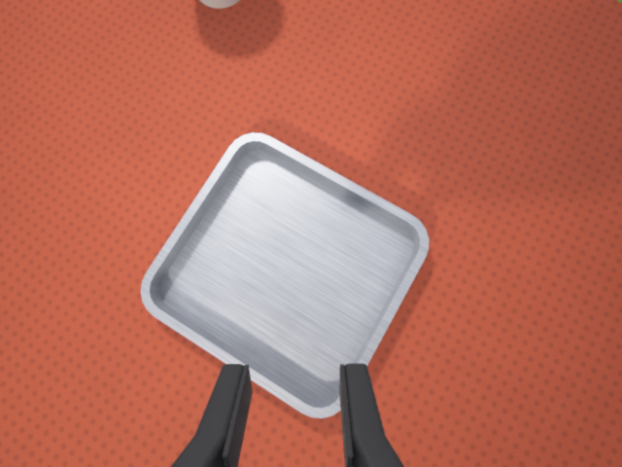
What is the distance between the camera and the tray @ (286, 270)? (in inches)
9.6 inches
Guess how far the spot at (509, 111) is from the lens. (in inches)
10.3 inches
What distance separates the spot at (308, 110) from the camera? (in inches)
10.6 inches
